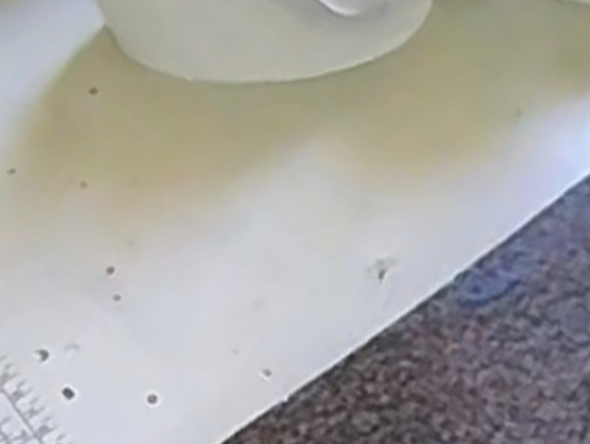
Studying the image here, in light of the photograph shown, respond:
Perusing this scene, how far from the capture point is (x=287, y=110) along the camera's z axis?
508mm

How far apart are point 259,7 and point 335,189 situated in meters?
0.096

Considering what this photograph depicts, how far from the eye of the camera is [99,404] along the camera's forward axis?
41.1 centimetres

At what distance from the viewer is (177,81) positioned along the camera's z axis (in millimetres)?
524

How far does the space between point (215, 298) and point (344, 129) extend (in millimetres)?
106

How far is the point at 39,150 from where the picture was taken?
505 mm

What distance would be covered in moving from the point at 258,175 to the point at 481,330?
13.1 centimetres

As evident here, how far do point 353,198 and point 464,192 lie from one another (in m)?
0.045

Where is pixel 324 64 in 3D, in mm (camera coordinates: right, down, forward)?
(14, -71, 517)

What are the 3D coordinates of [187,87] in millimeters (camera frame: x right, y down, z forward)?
(-49, -61, 522)

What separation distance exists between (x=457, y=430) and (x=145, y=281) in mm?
143

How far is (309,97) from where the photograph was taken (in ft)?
1.677

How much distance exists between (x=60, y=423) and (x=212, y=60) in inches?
7.39

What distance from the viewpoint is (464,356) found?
1.261ft

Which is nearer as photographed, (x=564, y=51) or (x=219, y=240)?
(x=219, y=240)

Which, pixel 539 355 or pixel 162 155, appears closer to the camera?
pixel 539 355

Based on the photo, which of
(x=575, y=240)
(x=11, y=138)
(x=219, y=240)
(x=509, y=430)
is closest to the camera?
(x=509, y=430)

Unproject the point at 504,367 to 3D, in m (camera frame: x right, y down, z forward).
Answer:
(0.070, 0.048, 0.379)

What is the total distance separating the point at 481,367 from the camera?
14.98 inches

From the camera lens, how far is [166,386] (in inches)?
16.20

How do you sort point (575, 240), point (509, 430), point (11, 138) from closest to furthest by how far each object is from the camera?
1. point (509, 430)
2. point (575, 240)
3. point (11, 138)

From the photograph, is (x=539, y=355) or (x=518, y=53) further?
(x=518, y=53)

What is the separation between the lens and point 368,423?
0.371m
